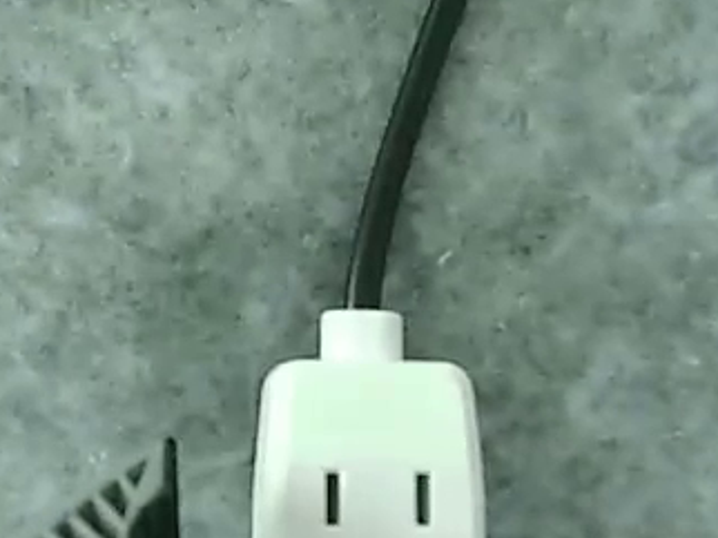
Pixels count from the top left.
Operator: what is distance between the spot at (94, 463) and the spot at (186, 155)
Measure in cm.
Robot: 4.8 centimetres
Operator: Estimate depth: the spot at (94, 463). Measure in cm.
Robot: 14.9 centimetres
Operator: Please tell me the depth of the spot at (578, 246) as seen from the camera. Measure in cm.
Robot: 15.1 centimetres
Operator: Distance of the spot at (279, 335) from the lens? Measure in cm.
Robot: 15.0 centimetres
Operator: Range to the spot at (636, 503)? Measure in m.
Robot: 0.155 metres
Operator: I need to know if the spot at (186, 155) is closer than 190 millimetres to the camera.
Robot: yes
